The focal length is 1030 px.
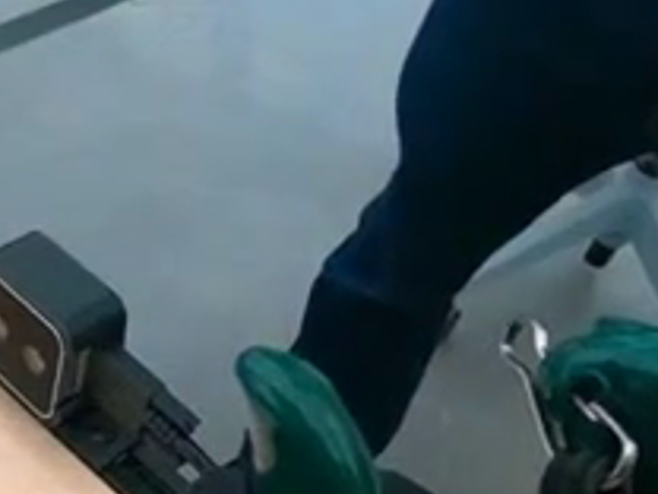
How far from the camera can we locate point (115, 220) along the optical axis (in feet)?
5.305

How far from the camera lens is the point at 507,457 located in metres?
1.432

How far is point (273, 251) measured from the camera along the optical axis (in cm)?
164.6

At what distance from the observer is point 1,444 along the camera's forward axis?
0.329m

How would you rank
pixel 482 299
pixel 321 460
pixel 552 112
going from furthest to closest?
pixel 482 299, pixel 552 112, pixel 321 460

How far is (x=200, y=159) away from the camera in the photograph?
1772 mm

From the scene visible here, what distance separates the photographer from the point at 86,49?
6.331ft

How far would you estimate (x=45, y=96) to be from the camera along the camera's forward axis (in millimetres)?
1804

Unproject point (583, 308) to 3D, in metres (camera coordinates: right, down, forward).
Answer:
(0.401, 0.102, 1.690)

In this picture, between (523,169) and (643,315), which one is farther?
(643,315)

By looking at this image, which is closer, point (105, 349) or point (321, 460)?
point (321, 460)

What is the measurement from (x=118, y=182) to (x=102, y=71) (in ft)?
1.000

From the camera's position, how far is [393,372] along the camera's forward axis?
1061 millimetres

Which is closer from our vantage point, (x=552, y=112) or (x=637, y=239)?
(x=552, y=112)

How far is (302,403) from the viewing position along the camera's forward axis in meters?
0.086

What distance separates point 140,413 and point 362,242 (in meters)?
0.688

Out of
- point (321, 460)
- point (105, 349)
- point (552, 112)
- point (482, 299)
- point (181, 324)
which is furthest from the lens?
point (482, 299)

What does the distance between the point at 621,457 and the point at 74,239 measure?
5.019 feet

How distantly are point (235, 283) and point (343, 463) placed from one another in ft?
4.906

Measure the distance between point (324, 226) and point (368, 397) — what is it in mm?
663

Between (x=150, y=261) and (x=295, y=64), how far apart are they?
63.5 centimetres

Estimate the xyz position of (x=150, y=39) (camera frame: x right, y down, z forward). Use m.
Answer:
(-0.348, -0.395, 1.990)

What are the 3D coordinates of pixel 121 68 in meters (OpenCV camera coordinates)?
(-0.389, -0.330, 1.911)
